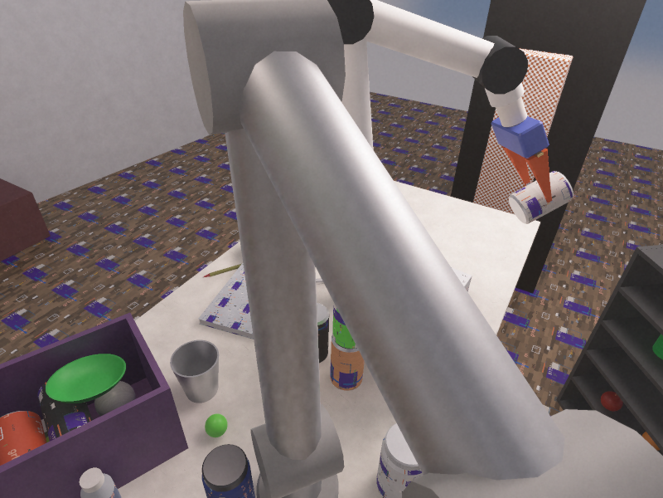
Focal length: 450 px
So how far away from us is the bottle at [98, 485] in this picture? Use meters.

That's 0.65m.

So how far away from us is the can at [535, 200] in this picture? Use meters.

That's 0.95m.

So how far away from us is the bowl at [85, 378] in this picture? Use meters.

That's 0.76m.

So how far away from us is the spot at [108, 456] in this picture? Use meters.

That's 0.68m.

